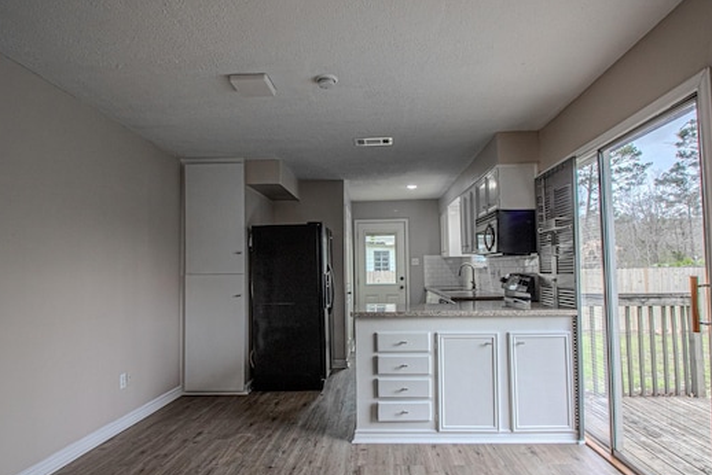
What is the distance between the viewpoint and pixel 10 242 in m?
2.36

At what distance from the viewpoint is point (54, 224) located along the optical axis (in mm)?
2678

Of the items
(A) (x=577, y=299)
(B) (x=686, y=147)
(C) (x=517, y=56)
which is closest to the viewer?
(B) (x=686, y=147)

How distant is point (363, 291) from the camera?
6.65m

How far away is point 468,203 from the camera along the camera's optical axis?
4.60 metres

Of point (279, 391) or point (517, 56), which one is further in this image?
point (279, 391)

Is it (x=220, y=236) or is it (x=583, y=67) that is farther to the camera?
(x=220, y=236)

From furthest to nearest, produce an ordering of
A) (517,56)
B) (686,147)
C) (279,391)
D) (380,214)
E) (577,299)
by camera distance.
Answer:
(380,214)
(279,391)
(577,299)
(517,56)
(686,147)

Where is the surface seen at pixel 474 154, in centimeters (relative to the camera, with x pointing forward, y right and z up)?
(420, 123, 84)

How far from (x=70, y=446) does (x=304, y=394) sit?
6.22 feet

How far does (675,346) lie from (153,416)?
409 centimetres

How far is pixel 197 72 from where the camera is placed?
2506mm

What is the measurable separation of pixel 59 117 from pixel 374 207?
15.0 ft

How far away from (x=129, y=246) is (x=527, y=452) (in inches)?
131

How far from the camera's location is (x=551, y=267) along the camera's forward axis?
3.11 m

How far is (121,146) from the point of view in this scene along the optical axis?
340 centimetres

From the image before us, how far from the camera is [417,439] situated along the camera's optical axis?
2783 millimetres

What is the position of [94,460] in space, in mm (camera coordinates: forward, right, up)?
(2704, -1670, -1438)

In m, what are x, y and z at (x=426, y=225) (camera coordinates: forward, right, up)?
(6.61, 1.16, 0.18)

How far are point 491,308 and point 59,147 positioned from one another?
121 inches

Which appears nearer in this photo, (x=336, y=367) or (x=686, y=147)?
(x=686, y=147)

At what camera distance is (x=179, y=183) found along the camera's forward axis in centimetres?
432

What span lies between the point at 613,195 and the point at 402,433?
210 cm
